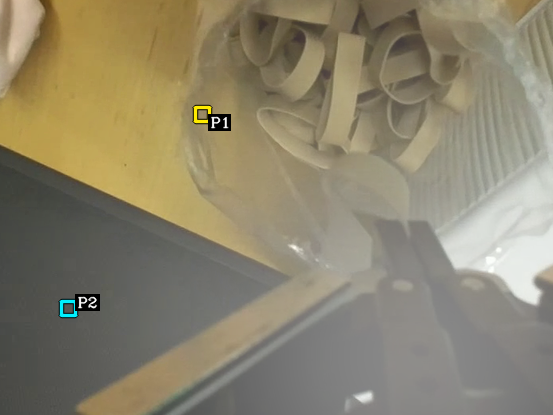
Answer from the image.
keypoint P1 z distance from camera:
7.9 in
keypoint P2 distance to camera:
22.5 in
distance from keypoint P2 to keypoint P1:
17.0 in
